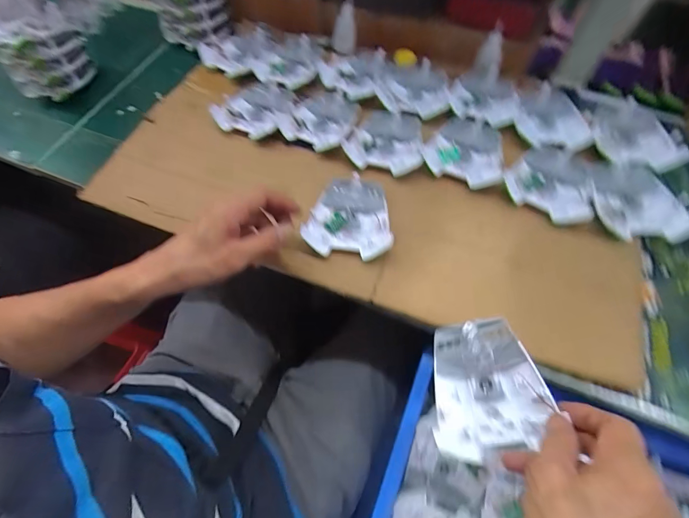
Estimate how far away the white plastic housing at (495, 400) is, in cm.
30.2
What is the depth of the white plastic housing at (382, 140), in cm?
46.5
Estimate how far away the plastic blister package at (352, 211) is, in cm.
40.7
